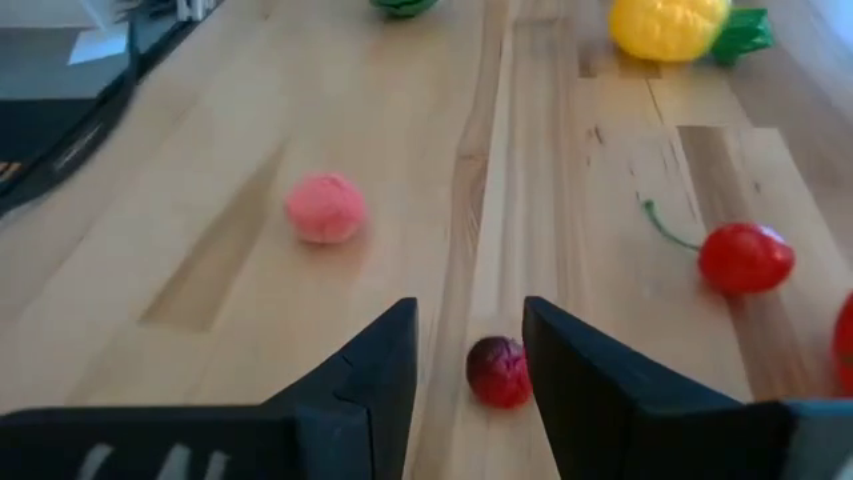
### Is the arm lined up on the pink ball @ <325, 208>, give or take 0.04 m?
no

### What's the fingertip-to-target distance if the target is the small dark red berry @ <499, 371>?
0.027 m.

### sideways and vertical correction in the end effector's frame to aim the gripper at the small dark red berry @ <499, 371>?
Move 0.009 m to the right and 0.024 m down.

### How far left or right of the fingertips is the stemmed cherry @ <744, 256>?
Roughly 0.090 m to the right.

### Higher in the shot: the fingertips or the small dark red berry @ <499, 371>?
The fingertips are higher in the shot.

